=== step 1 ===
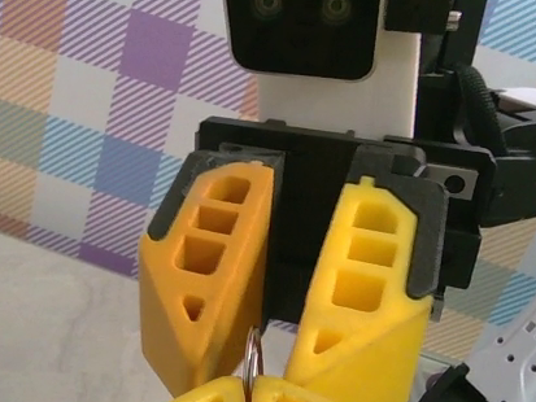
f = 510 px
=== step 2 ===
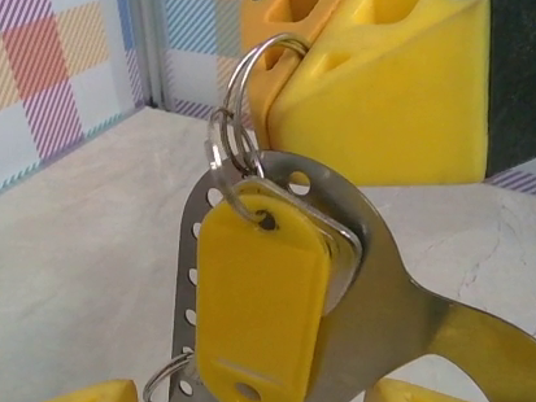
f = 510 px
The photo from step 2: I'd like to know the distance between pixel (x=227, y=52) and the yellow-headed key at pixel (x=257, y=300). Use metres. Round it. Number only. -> 0.76
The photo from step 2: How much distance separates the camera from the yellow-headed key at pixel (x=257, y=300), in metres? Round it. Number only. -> 0.09
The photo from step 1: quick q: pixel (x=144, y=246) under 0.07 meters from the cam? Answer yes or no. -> no
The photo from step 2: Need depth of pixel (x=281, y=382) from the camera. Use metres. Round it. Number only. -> 0.09
